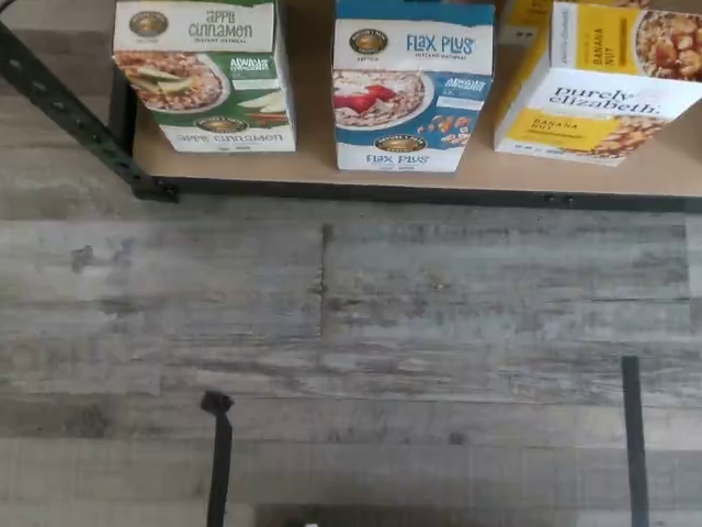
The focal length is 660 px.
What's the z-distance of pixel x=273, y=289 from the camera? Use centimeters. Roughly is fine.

76 centimeters.

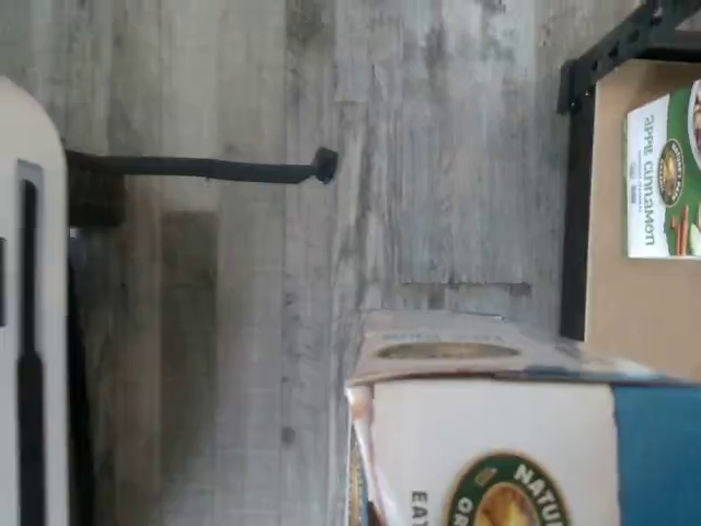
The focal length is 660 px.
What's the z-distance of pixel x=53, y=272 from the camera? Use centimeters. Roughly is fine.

41 centimeters.

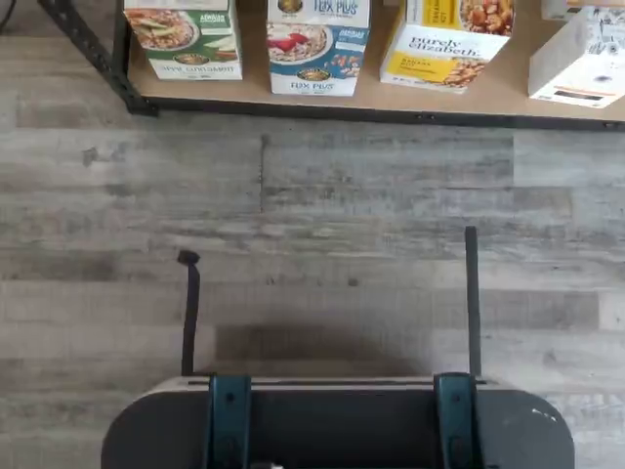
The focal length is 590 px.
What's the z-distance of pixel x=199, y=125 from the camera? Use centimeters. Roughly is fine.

97 centimeters.

